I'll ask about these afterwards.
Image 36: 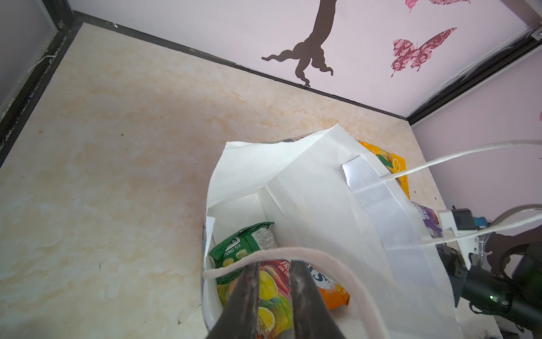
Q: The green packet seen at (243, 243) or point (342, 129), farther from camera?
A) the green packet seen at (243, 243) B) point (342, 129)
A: A
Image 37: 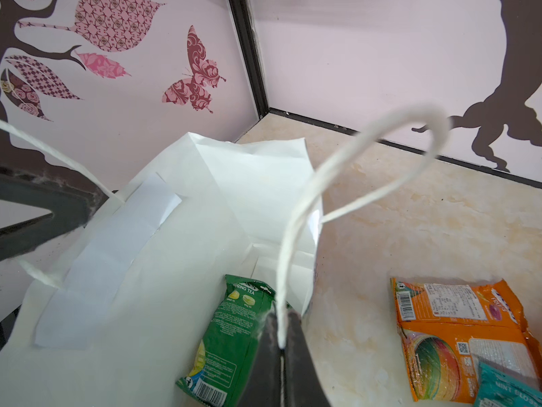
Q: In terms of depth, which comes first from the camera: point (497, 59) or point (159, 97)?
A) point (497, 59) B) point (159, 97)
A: A
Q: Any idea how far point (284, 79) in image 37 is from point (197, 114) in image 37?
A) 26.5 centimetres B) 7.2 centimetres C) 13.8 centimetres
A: A
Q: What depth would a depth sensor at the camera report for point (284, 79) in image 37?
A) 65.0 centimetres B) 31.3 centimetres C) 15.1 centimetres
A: A
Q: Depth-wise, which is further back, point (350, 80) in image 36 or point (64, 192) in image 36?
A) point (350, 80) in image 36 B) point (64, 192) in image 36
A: A
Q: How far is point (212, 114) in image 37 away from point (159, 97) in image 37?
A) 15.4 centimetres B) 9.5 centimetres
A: A
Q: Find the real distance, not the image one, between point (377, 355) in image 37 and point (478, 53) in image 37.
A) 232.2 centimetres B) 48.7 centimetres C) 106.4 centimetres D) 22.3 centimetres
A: B
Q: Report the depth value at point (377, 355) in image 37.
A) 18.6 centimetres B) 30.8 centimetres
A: B
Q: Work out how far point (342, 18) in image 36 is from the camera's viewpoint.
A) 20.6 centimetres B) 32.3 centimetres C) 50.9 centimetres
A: C
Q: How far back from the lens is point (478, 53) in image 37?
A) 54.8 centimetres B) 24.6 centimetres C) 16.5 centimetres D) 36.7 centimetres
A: D
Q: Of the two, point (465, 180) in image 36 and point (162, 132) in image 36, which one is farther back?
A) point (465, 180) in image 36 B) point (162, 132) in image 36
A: A
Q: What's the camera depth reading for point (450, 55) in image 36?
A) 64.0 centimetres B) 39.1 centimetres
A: A
